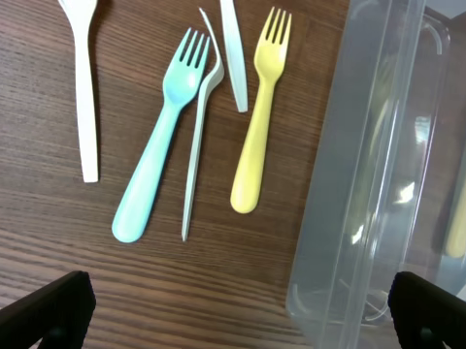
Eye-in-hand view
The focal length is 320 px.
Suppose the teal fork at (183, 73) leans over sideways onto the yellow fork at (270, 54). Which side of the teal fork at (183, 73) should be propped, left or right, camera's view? right
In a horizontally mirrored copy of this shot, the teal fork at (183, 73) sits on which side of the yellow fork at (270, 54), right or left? right
